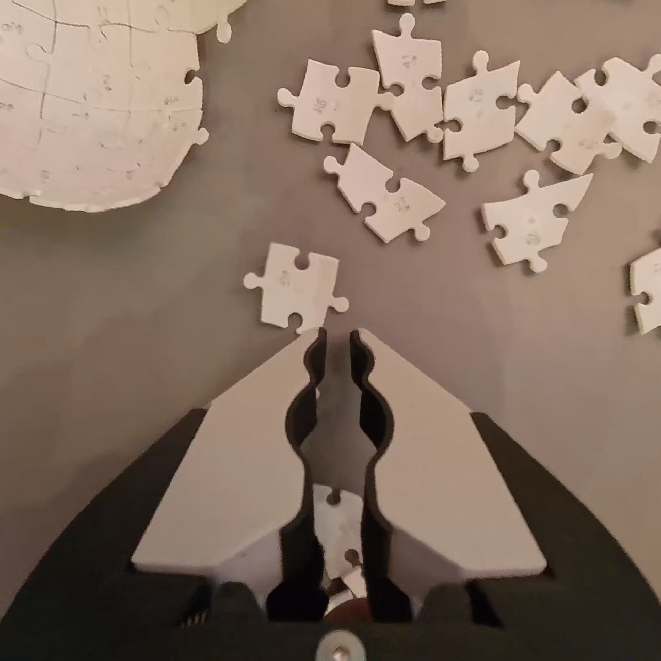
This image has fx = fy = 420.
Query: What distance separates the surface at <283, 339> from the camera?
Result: Around 0.158 m.
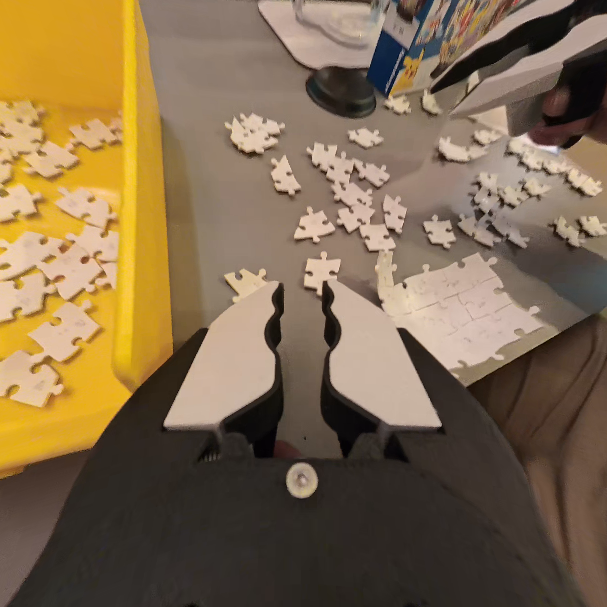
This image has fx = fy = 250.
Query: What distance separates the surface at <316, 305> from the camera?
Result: Around 0.197 m.
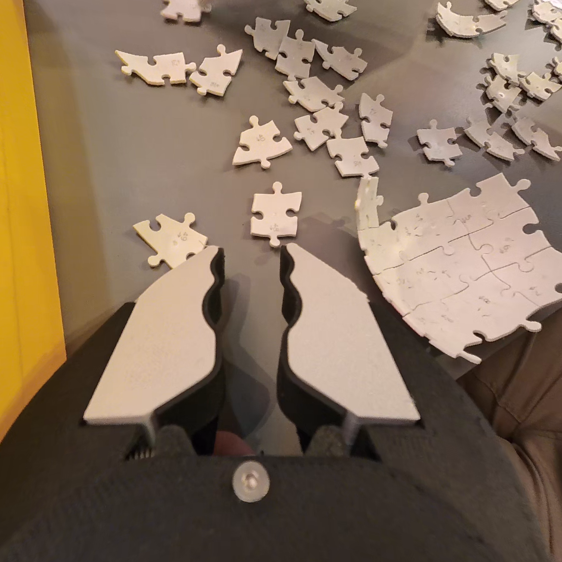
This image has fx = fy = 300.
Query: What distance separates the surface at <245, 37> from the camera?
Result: Around 0.206 m.
